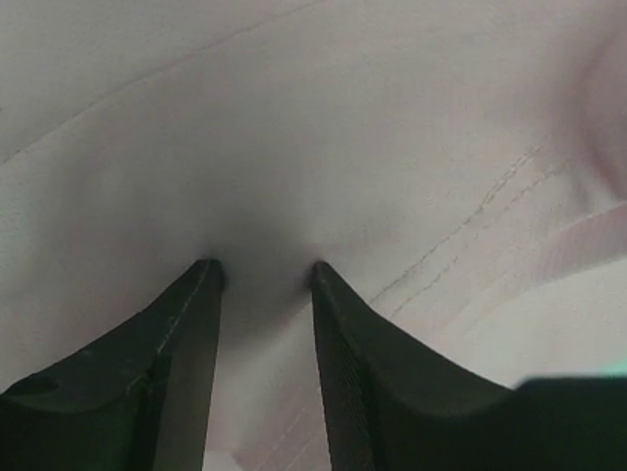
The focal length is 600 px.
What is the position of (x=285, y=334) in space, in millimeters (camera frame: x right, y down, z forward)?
(-8, 27, 168)

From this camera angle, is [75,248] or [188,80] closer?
[188,80]

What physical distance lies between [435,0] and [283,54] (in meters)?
0.032

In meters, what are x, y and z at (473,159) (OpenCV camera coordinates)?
(0.037, -0.018, 0.143)

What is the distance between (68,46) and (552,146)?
4.33 inches

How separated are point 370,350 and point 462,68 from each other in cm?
6.9

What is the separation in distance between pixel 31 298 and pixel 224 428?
71mm

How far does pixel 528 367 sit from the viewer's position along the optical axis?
192mm

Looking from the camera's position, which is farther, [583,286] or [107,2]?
[583,286]

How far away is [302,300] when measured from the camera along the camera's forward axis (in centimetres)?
16.1

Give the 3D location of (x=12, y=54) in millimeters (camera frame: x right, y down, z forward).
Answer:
(-59, -35, 111)

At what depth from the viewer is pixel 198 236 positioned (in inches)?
5.70

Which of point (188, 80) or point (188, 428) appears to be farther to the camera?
point (188, 80)

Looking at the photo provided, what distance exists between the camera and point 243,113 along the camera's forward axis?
5.00 inches

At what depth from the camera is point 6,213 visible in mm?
132

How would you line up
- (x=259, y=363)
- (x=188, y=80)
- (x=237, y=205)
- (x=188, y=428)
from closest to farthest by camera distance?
(x=188, y=428) → (x=188, y=80) → (x=237, y=205) → (x=259, y=363)

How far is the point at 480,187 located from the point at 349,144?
0.037m

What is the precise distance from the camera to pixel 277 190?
140 mm

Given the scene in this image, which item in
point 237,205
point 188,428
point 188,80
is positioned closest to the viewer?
point 188,428

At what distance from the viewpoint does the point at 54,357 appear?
0.159 m

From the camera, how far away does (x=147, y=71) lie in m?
0.118

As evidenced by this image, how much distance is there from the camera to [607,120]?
134mm

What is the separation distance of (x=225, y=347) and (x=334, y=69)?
83 mm
